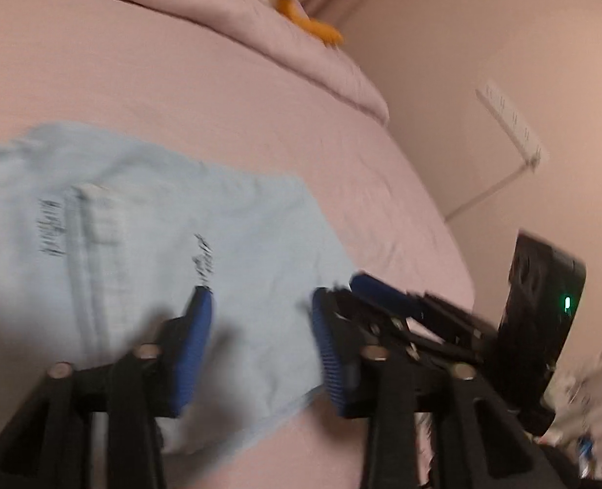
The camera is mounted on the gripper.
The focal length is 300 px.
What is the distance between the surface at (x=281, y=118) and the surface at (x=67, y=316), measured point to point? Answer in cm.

35.7 centimeters

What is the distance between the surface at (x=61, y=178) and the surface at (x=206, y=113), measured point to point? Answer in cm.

18.3 centimeters

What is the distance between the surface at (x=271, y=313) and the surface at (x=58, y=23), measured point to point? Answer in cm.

36.9 centimeters

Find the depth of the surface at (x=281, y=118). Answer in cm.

38.6 centimeters

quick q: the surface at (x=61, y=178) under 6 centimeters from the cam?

no

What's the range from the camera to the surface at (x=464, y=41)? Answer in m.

0.932 meters

